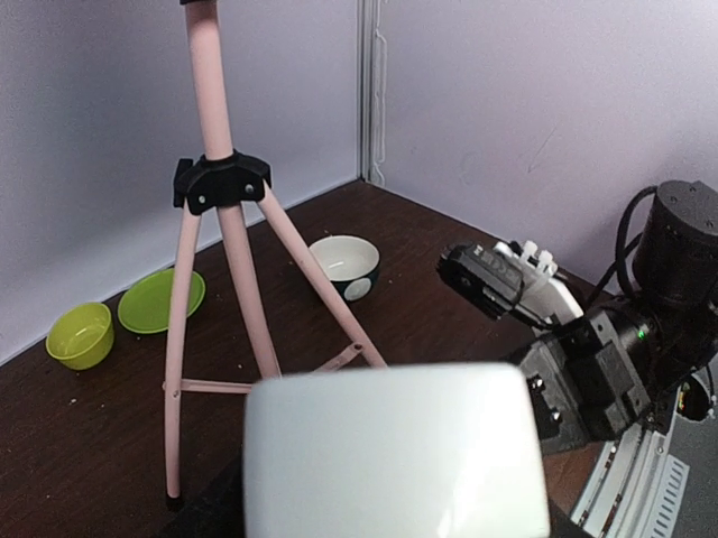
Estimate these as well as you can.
Tell me how far into the scene the spot at (49,149) sits, measured from the camera. I need it in m. 0.405
Between the spot at (292,280) and the spot at (679,296), how far is it, in m? 0.523
What distance is the spot at (679,296) from the camera at, in m? 0.171
Give the depth of the spot at (591,447) relative to the camera. I need it in m. 0.363
What's the distance between the spot at (632,295) and the spot at (381,122), in m? 0.777
Let me know the depth of the spot at (292,280). I need it in m. 0.596
What depth would a depth sensor at the camera report for the spot at (632,295), in m? 0.207
